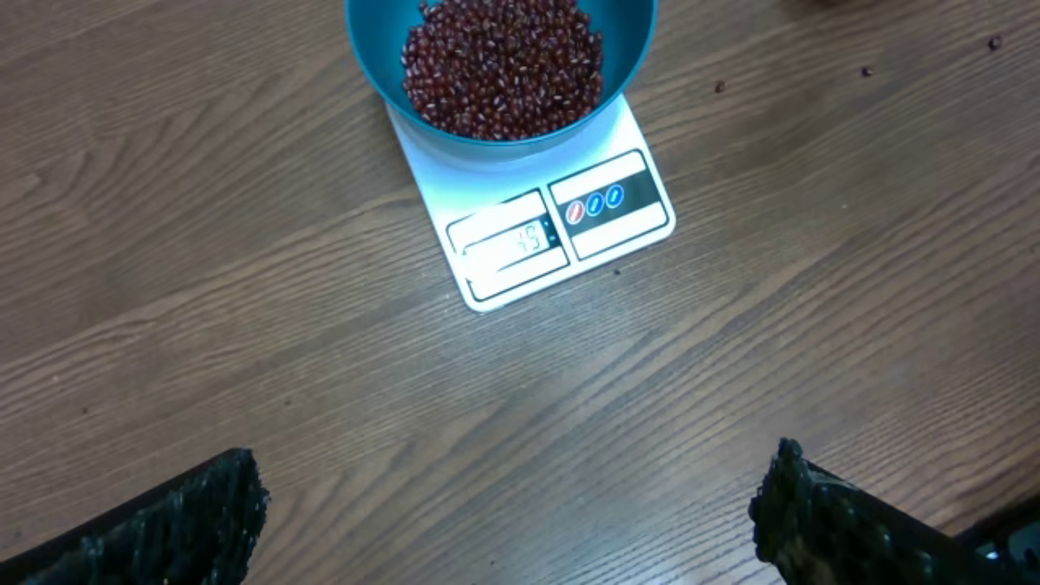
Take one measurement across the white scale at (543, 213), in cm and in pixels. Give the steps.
Actual size ≈ 15.3 cm
Edges: (429, 214), (640, 129)
Size in pixels = √((640 − 429)² + (214 − 129)²) = 227 px
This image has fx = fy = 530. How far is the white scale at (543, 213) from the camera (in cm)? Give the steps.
Depth = focal length × actual size / size in pixels = 530 × 15.3 / 227 = 35.7 cm
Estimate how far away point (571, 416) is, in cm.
35.5
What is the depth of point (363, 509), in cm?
34.8
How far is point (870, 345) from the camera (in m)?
0.361
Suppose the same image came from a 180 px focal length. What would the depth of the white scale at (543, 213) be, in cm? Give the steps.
Depth = focal length × actual size / size in pixels = 180 × 15.3 / 227 = 12.1 cm
